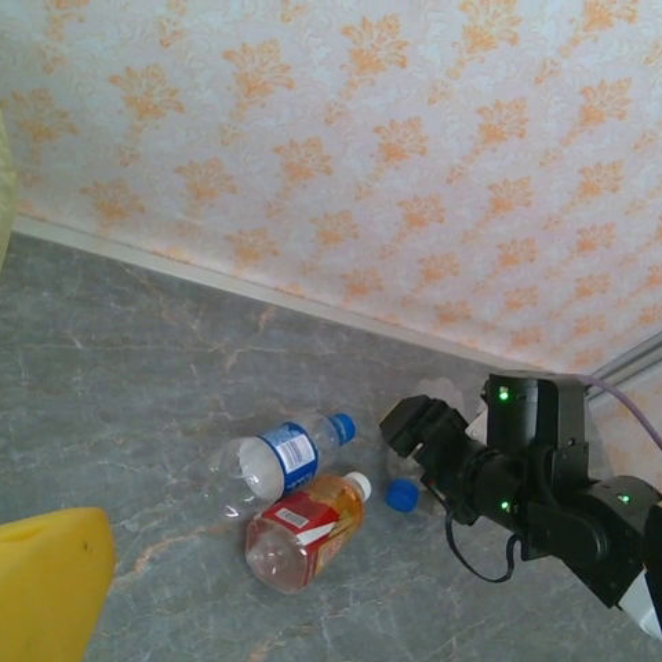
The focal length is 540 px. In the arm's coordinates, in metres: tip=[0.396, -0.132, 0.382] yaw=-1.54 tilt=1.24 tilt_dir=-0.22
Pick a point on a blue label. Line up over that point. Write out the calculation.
Blue label: at (295, 451)
Where the gripper would land: below the picture
Error right in the picture ≈ 0.125 m
Error up in the picture ≈ 0.186 m
Picture right, in the arm's axes = (cos(yaw), sin(yaw)) = (cos(-1.54), sin(-1.54)) = (0.031, -1.000)
Picture up, in the arm's axes = (-sin(yaw), cos(yaw)) = (1.000, 0.031)
Move = error right · picture right + error up · picture up = 0.125 · (0.031, -1.000) + 0.186 · (1.000, 0.031) = (0.190, -0.119) m
Goal = tip + move = (0.396, -0.132) + (0.190, -0.119) = (0.586, -0.251) m
Length of the move = √(0.190² + (-0.119)²) = 0.224 m
Already lined up (within 0.02 m)? 0.224 ≥ 0.02, so no
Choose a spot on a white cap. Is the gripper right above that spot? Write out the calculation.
White cap: at (360, 479)
Where the gripper would land: below the picture
Error right in the picture ≈ 0.206 m
Error up in the picture ≈ 0.193 m
Picture right, in the arm's axes = (cos(yaw), sin(yaw)) = (cos(-1.54), sin(-1.54)) = (0.031, -1.000)
Picture up, in the arm's axes = (-sin(yaw), cos(yaw)) = (1.000, 0.031)
Move = error right · picture right + error up · picture up = 0.206 · (0.031, -1.000) + 0.193 · (1.000, 0.031) = (0.199, -0.200) m
Goal = tip + move = (0.396, -0.132) + (0.199, -0.200) = (0.595, -0.332) m
Length of the move = √(0.199² + (-0.200)²) = 0.282 m
Lined up (within 0.02 m)? 0.282 ≥ 0.02, so no
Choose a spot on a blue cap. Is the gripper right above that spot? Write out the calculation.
Blue cap: at (403, 493)
Where the gripper would land: below the picture
Error right in the picture ≈ 0.250 m
Error up in the picture ≈ 0.186 m
Picture right, in the arm's axes = (cos(yaw), sin(yaw)) = (cos(-1.54), sin(-1.54)) = (0.031, -1.000)
Picture up, in the arm's axes = (-sin(yaw), cos(yaw)) = (1.000, 0.031)
Move = error right · picture right + error up · picture up = 0.250 · (0.031, -1.000) + 0.186 · (1.000, 0.031) = (0.194, -0.244) m
Goal = tip + move = (0.396, -0.132) + (0.194, -0.244) = (0.590, -0.376) m
Length of the move = √(0.194² + (-0.244)²) = 0.312 m
Lined up (within 0.02 m)? 0.312 ≥ 0.02, so no
